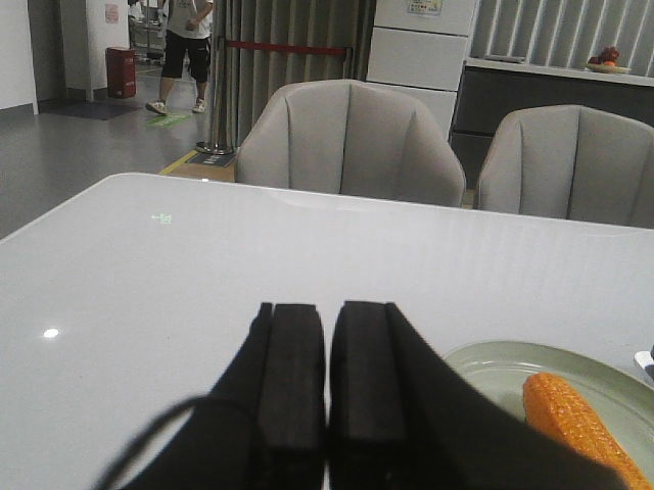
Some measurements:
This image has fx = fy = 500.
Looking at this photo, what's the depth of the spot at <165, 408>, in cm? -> 36.6 cm.
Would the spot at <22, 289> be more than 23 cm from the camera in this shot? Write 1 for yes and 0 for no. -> 1
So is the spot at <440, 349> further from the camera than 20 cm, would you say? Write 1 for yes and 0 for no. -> 1
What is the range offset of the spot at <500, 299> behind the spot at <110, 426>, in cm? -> 23.1 cm.
